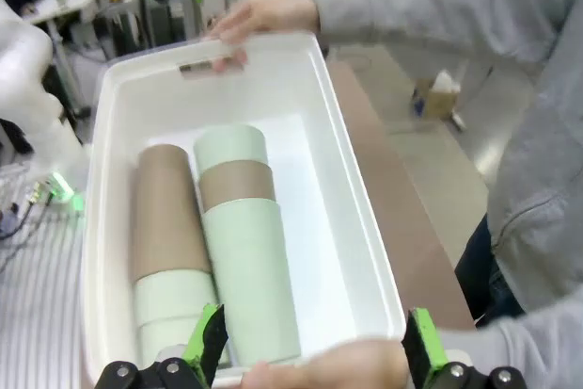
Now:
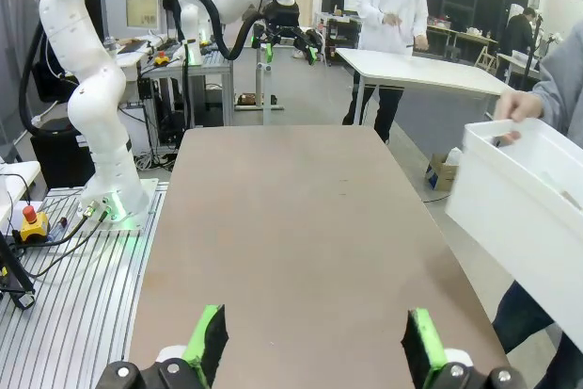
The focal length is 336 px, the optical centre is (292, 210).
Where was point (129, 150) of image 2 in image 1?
[64, 122]
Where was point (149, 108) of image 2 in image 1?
[109, 48]
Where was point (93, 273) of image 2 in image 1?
[47, 265]
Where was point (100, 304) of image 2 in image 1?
[57, 301]
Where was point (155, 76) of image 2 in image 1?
[112, 14]
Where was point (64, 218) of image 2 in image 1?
[14, 204]
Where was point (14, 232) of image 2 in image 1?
out of view
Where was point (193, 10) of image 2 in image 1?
out of view
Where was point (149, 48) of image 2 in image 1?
out of view
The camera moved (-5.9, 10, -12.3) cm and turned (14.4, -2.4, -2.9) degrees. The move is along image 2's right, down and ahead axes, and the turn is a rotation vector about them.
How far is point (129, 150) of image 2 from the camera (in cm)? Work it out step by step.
In image 1: (64, 122)
Lens distortion: too large to triangulate
Depth by eye ≈ 82.4 cm
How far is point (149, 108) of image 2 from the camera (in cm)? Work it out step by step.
In image 1: (109, 48)
Lens distortion: too large to triangulate
Depth by eye ≈ 229.8 cm
